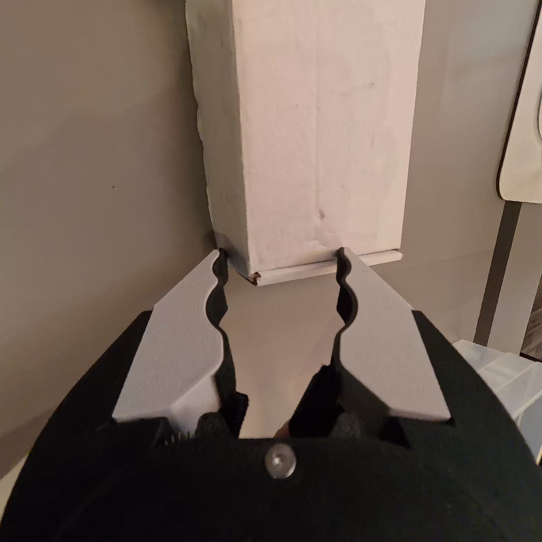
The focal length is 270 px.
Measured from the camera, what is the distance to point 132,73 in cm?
13.2

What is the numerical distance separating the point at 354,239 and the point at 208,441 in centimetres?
12.8

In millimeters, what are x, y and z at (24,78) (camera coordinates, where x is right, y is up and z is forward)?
(-101, 79, 117)

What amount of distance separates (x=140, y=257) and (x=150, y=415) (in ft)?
0.358

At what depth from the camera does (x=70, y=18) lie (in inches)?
4.67

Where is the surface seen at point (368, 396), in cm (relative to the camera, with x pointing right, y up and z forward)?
(2.4, -3.1, 6.4)

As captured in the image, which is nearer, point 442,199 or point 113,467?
point 113,467

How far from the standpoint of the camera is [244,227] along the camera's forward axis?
0.410 feet

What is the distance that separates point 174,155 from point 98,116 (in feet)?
0.114

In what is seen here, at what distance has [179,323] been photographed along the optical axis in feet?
0.281

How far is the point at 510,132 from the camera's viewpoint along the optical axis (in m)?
0.282

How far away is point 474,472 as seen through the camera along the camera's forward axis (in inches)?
1.93

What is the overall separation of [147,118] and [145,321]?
0.354 ft

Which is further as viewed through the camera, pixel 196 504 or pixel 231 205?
pixel 231 205

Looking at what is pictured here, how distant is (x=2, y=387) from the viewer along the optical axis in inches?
5.41

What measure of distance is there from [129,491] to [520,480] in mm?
71

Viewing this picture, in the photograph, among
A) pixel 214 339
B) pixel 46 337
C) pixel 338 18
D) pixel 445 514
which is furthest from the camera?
pixel 46 337

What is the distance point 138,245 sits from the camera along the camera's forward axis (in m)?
0.150

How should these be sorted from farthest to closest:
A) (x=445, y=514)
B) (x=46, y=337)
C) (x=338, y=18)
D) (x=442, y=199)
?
(x=442, y=199) > (x=46, y=337) > (x=338, y=18) > (x=445, y=514)

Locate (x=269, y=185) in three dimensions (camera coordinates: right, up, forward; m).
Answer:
(0.000, 0.039, 0.123)

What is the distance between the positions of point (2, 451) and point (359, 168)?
237 millimetres

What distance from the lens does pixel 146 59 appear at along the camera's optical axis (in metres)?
0.133
